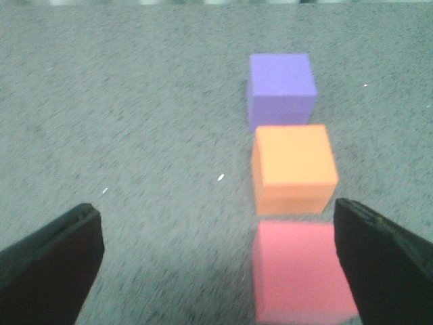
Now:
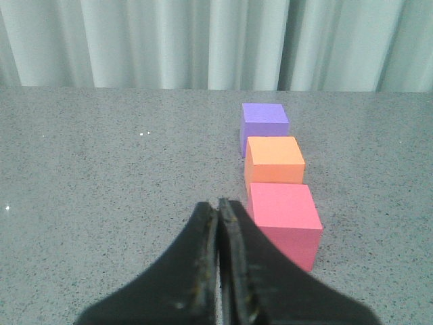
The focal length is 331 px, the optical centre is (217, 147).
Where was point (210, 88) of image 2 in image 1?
[207, 2]
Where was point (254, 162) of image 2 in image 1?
[266, 180]
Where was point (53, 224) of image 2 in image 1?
hidden
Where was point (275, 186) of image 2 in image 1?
[294, 232]
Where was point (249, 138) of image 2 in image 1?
[259, 130]
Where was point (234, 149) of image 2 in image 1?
[239, 118]
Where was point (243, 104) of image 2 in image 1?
[253, 56]
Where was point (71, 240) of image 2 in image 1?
hidden
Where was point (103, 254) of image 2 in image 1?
hidden
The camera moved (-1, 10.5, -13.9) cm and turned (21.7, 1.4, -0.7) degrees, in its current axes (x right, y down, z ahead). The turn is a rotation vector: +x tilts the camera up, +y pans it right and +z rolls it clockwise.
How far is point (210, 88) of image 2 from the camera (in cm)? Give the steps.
Match in image 1: (207, 2)
Lens distortion: small
Without the rotation = (207, 2) rotated by (-21.7, -1.4, 0.7) degrees = (201, 135)
Disparity in y = 135 − 88 = 47 px
Pixels from centre = 135 − 147 = -12 px
Depth = (focal length × move down − pixels from centre × move ahead) ÷ disparity = (331 × 10.5 − (-12) × (-13.9)) ÷ 47 = (3475.5 − 166.8) ÷ 47 = 3308.7 ÷ 47 = 70.4 cm
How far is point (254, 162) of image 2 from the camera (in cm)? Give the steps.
Match in image 1: (266, 180)
Lens distortion: small
Without the rotation = (266, 180) rotated by (-21.7, -1.4, 0.7) degrees = (262, 319)
Disparity in y = 319 − 162 = 157 px
Pixels from centre = 319 − 147 = 172 px
Depth = (focal length × move down − pixels from centre × move ahead) ÷ disparity = (331 × 10.5 − 172 × (-13.9)) ÷ 157 = (3475.5 − (-2390.8)) ÷ 157 = 5866.3 ÷ 157 = 37.4 cm
